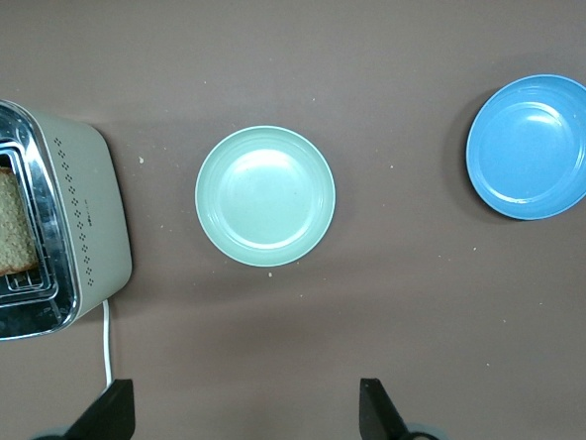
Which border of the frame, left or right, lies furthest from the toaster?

right

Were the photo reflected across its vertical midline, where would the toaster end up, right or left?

right

